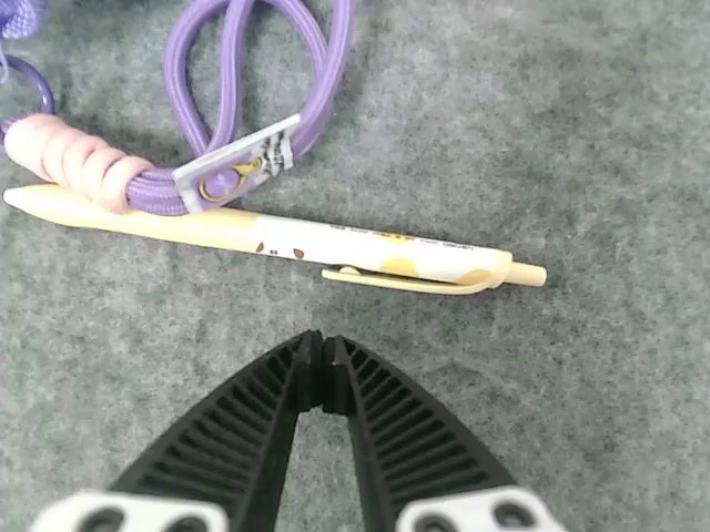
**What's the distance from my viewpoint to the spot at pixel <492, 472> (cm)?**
Around 8.6 centimetres.

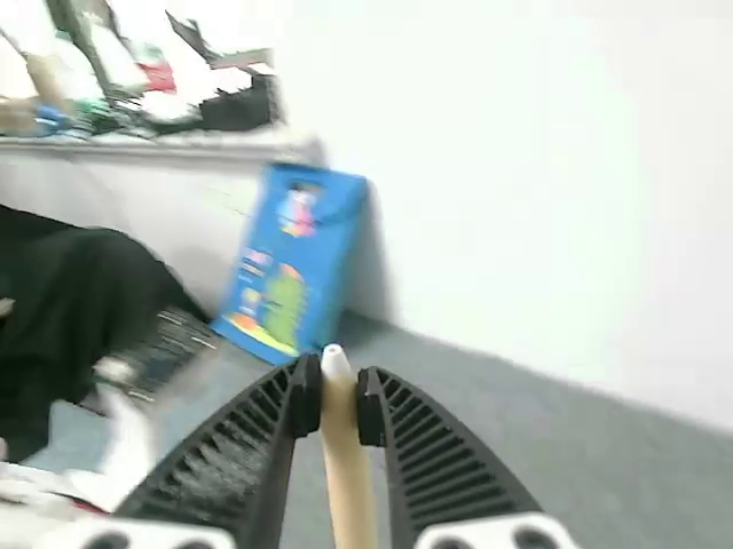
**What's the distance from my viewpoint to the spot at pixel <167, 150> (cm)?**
Around 97.8 centimetres.

